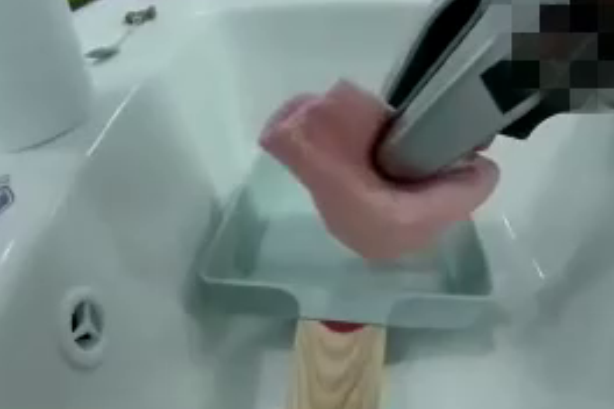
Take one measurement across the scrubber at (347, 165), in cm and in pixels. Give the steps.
Physical size ~ 9.3 cm
Endpoints: (268, 121), (455, 225)
Apparent size = sqrt((455 - 268)**2 + (225 - 121)**2) = 214 px
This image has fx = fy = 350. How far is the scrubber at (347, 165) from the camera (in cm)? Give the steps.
Distance = focal length * physical size / apparent size = 350 * 9.3 / 214 = 15.2 cm
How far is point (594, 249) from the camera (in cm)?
22.2
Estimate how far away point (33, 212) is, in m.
0.100
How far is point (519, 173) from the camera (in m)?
0.297
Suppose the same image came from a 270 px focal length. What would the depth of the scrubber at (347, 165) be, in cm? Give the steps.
Distance = focal length * physical size / apparent size = 270 * 9.3 / 214 = 11.7 cm
